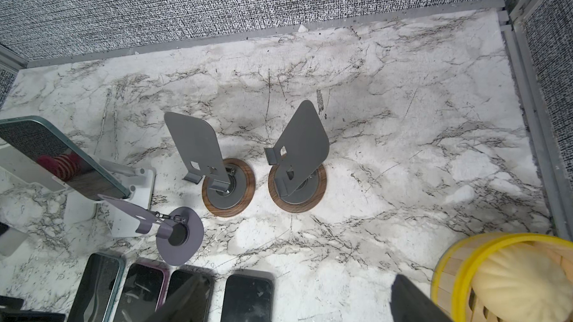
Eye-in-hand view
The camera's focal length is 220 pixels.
Prompt: What movement along the gripper's own three axes takes its tips to the phone at (248, 292)? [centimetres] Return JSON. Use signs: + is left and down and forward.
Response: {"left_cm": 7, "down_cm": 20, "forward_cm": 14}

